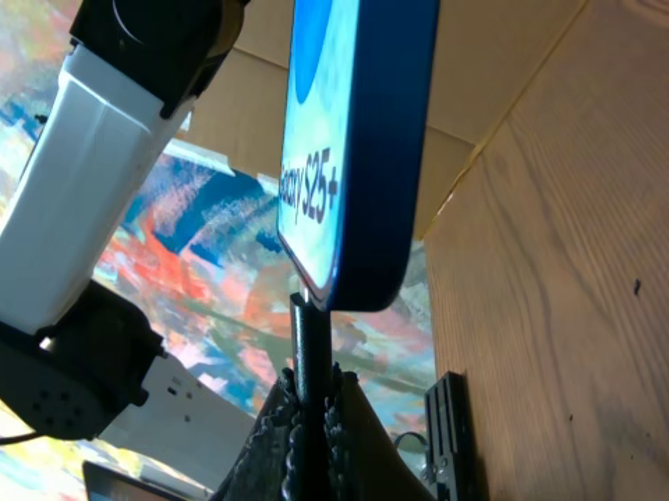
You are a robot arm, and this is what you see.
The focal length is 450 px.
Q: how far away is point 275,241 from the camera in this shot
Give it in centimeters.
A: 95.8 cm
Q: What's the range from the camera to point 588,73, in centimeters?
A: 54.6 cm
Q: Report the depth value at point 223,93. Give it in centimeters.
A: 74.8 cm
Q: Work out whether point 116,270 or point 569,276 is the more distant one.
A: Point 116,270
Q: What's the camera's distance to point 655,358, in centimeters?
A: 33.8 cm
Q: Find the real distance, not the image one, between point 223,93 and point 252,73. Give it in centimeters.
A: 6.5 cm
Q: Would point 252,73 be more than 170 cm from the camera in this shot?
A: No
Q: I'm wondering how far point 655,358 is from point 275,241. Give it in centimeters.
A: 72.1 cm
